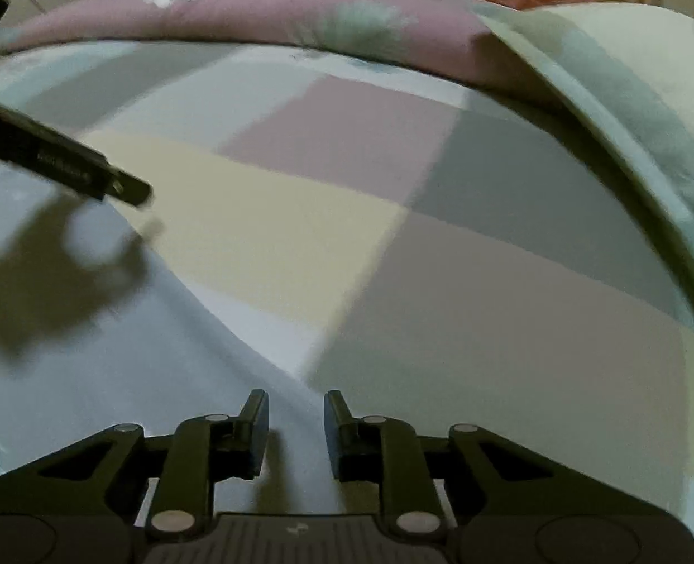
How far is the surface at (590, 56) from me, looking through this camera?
32.6 cm
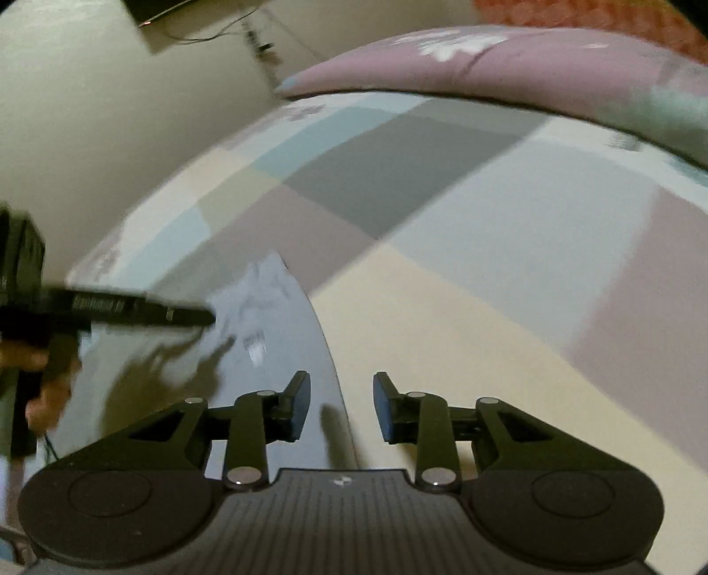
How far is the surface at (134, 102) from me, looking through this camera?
99.7 cm
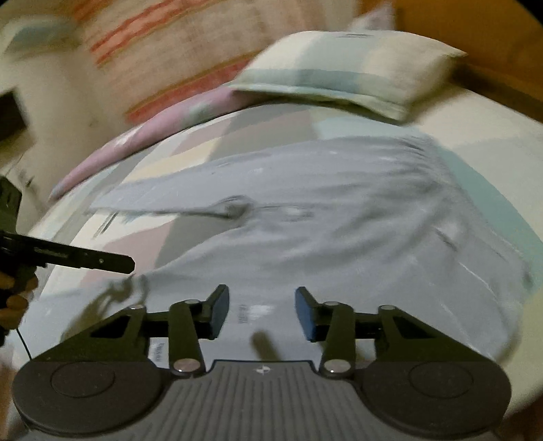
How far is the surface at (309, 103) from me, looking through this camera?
63.8 cm
